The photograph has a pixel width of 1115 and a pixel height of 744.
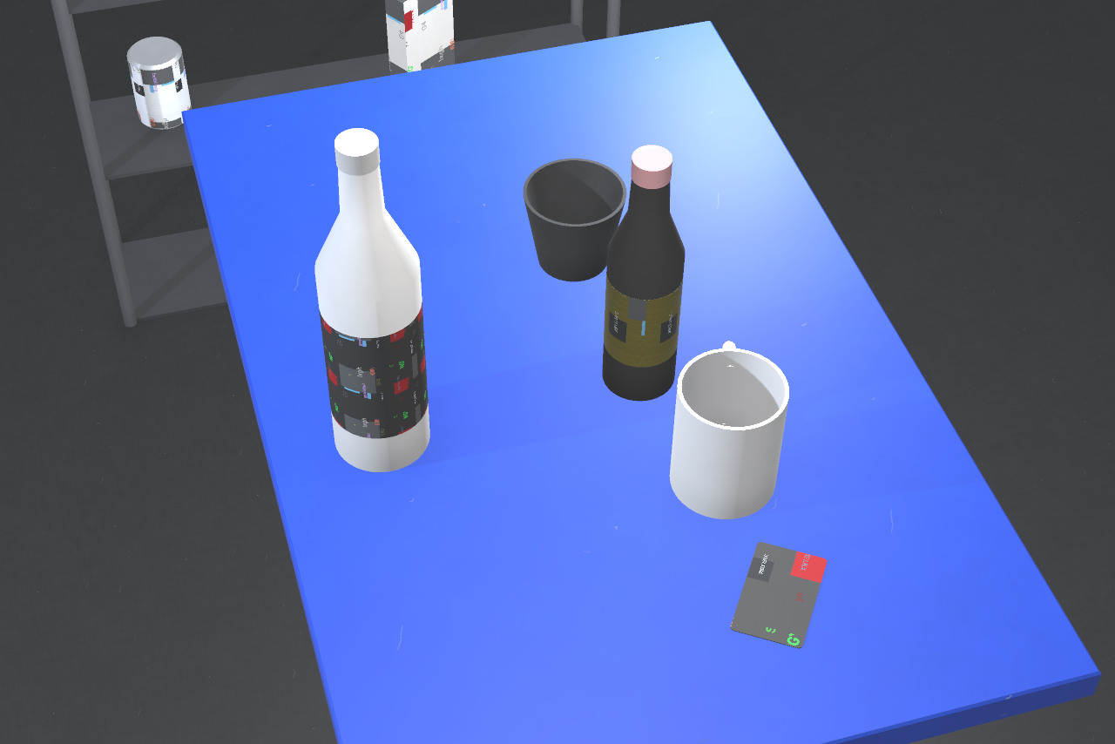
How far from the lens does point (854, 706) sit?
50.57 inches

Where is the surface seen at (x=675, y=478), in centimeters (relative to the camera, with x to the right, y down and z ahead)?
(9.1, 8.2, 140.5)

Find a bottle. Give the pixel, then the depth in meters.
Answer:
[644,285], 1.389 meters

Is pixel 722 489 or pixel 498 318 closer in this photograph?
pixel 722 489

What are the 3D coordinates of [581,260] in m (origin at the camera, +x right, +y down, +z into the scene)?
(0.020, -0.095, 1.554)

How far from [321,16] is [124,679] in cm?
138.6

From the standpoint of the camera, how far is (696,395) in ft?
4.608

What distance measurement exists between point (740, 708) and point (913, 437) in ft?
0.982

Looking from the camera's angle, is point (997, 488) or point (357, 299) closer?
point (357, 299)

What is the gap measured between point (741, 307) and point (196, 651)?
1022 mm

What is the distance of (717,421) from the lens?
1.437 meters

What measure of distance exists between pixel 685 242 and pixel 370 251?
417 millimetres

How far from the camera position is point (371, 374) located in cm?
134.6

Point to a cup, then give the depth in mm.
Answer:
(573, 203), 1598 mm

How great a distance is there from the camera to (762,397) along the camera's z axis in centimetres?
140.0

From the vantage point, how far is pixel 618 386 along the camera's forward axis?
147.9 centimetres

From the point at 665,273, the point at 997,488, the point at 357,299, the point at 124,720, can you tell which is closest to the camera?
the point at 357,299

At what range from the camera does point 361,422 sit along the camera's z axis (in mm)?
1388

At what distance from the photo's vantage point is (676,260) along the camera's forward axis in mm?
1388
